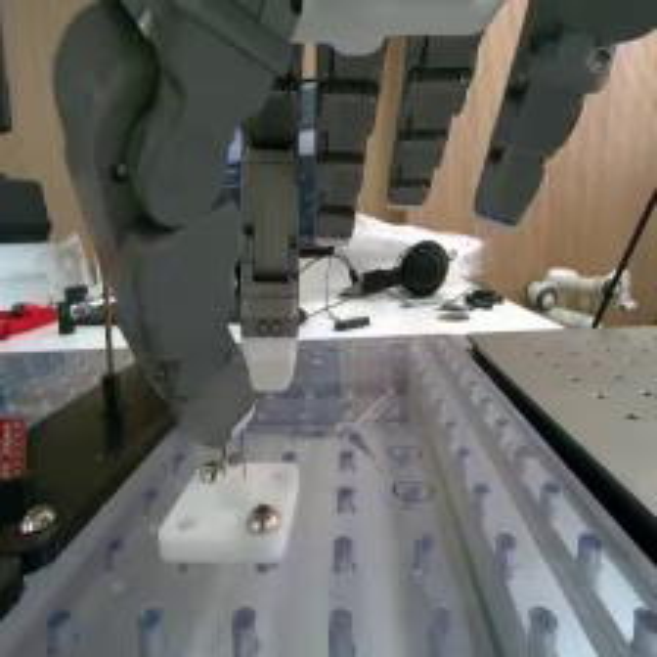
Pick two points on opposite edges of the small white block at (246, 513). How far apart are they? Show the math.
Actual span: about 4.0 cm
Edges: (171, 513), (294, 513)
Span in the image = 294 - 171 = 123 px
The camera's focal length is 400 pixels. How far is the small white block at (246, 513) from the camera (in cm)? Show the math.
Depth = focal length * actual span / span in the image = 400 * 4.0 / 123 = 13.0 cm
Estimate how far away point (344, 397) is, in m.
0.235
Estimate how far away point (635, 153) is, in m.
2.521
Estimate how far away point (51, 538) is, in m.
0.125
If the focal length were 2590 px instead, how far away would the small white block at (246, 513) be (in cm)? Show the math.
Depth = focal length * actual span / span in the image = 2590 * 4.0 / 123 = 84.2 cm
